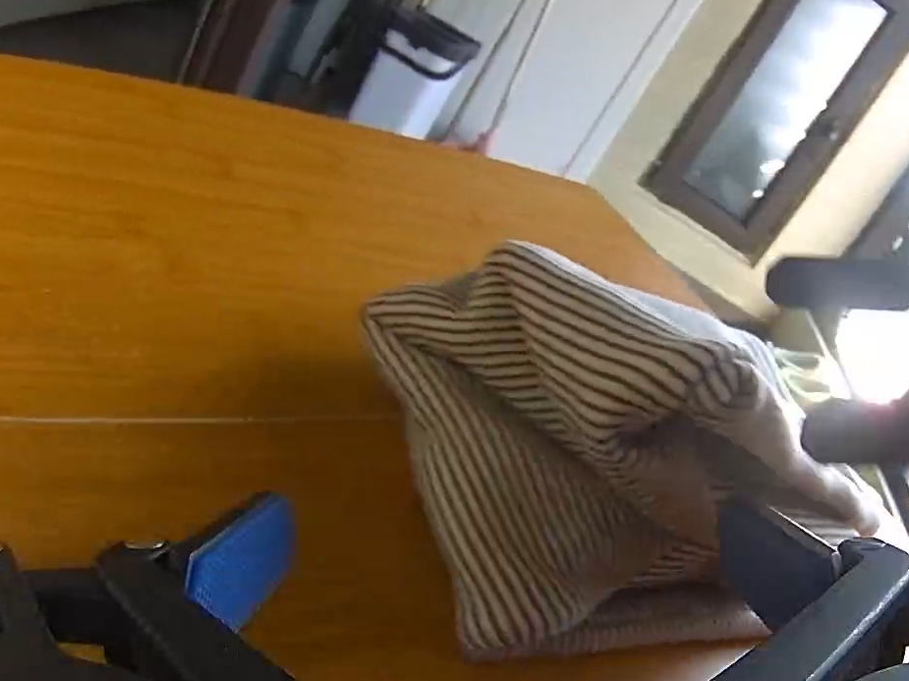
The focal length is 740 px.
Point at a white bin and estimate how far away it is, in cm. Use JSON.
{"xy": [420, 62], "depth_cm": 153.3}
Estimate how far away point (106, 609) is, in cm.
7.9
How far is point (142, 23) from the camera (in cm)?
163.0
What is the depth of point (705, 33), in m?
1.85
